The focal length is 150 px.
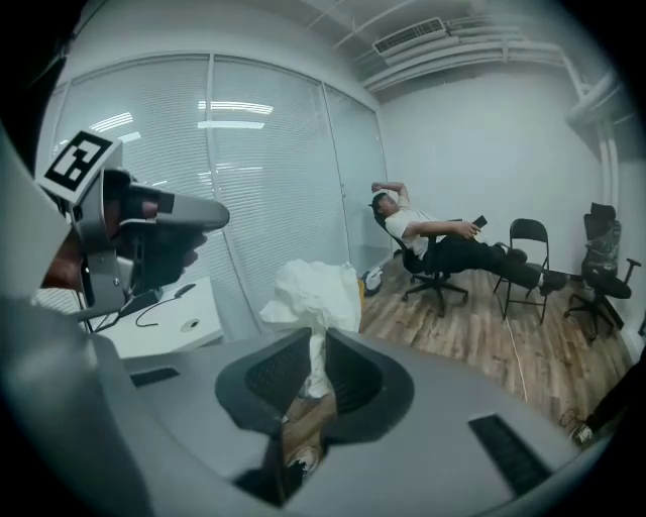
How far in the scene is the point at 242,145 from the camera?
765 millimetres

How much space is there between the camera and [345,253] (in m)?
1.52

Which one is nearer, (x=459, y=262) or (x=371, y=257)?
(x=459, y=262)

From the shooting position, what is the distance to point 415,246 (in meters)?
1.19

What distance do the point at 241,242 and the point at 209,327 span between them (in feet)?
2.07

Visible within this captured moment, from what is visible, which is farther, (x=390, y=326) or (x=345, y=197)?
(x=345, y=197)

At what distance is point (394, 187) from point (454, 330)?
1403 mm

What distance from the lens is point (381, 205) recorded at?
133.2 cm

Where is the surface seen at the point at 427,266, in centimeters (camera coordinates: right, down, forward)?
(86.6, 9.3, 110.6)

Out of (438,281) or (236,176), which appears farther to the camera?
(438,281)

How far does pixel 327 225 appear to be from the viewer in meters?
1.31

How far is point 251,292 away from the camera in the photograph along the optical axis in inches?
36.98

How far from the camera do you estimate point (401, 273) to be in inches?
72.50

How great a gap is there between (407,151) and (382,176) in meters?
0.51

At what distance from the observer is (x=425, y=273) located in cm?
115.5

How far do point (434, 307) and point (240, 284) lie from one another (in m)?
1.57

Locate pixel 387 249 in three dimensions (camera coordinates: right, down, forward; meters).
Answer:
(0.957, -0.073, 2.145)

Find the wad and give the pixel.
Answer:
(312,291)

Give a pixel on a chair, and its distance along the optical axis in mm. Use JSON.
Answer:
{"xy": [429, 247], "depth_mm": 1034}
